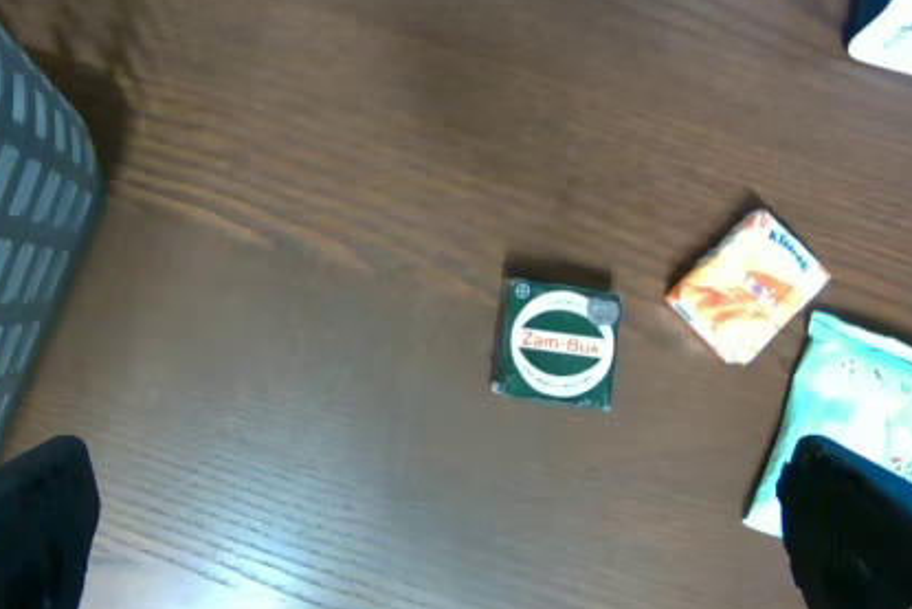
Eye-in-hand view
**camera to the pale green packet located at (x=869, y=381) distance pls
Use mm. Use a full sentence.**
By my estimate, the pale green packet located at (x=869, y=381) is 391 mm from the camera.

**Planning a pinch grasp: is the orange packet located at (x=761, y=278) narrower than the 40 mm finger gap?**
no

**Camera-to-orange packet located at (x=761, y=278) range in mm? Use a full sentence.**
Seen from the camera, the orange packet located at (x=761, y=278) lies at a depth of 393 mm.

